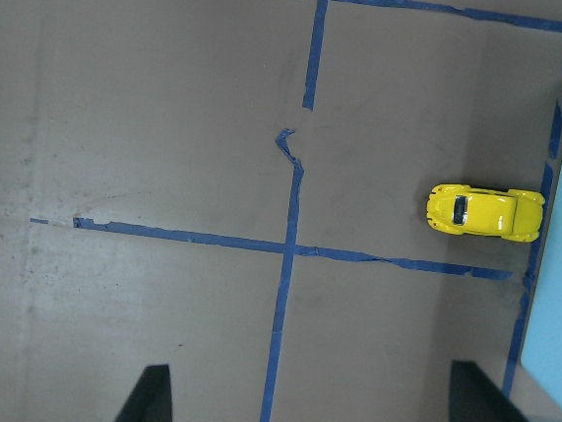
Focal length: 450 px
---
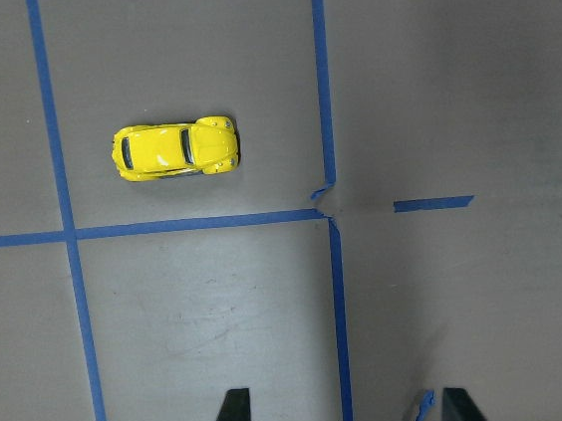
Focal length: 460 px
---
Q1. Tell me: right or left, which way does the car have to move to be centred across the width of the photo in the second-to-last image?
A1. left

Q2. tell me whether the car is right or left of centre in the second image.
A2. left

